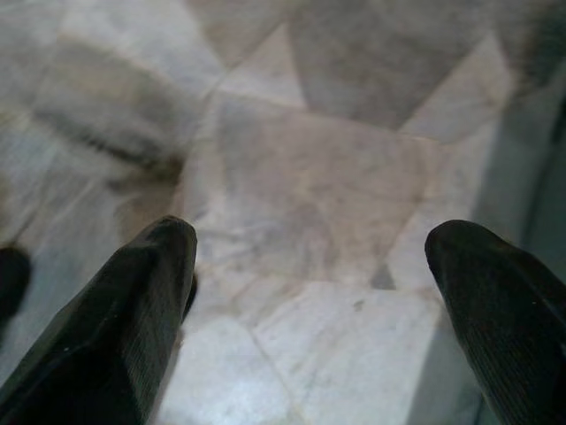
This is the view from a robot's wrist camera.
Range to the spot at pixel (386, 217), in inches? Seen from the camera, the spot at pixel (386, 217) lies at a depth of 28.8 in.
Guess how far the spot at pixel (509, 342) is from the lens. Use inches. The camera's distance to the spot at pixel (509, 342) comes out to 2.7 in.
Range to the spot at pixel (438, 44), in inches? The distance from the camera to the spot at pixel (438, 44) is 32.4 in.
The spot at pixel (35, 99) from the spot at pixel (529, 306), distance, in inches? The Euclidean distance from the spot at pixel (35, 99) to the spot at pixel (529, 306) measures 29.6 in.
